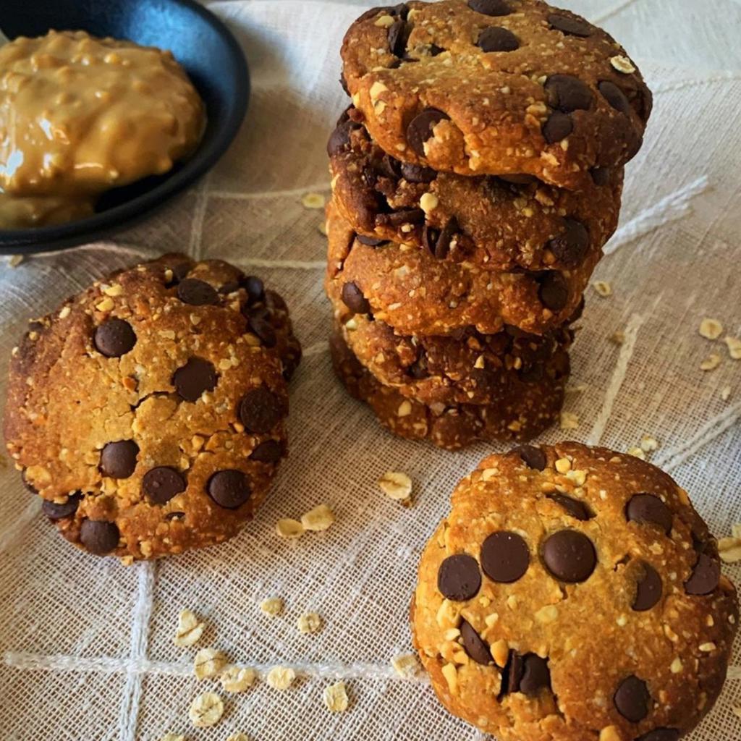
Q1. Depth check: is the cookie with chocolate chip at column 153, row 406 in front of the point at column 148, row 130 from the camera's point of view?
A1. Yes.

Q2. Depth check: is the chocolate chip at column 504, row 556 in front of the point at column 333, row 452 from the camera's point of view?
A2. Yes.

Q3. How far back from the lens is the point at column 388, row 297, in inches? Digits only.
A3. 10.5

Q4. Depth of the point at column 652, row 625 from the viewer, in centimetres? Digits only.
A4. 24.4

